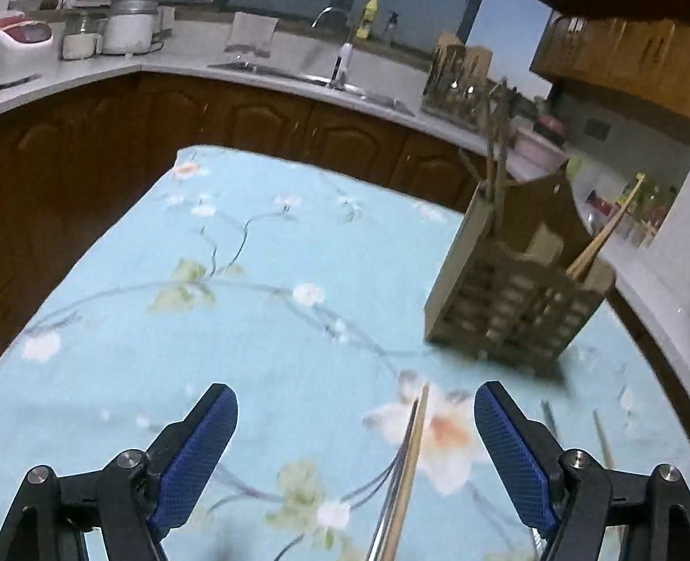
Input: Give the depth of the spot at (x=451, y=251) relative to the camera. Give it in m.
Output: approximately 0.334 m
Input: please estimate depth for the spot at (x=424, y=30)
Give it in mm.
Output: approximately 1521 mm
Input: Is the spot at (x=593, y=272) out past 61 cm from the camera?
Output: no
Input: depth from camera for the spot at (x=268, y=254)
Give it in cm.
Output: approximately 36.2 cm
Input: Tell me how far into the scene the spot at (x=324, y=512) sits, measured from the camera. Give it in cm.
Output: approximately 17.6 cm
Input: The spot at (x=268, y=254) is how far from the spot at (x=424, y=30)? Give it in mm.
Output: approximately 1797 mm
